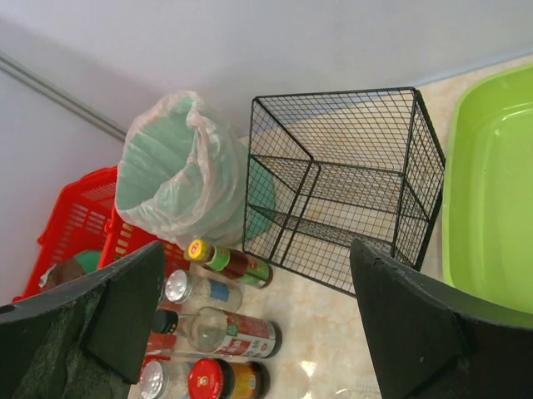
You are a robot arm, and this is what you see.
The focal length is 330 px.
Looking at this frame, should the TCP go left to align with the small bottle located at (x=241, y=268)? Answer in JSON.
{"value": true}
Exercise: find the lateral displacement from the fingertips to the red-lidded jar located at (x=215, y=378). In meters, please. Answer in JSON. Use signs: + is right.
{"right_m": -0.070}
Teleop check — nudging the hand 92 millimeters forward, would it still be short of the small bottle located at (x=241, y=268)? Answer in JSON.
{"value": true}
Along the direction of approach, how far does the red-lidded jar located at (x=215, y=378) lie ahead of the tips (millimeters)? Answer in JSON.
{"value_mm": 25}
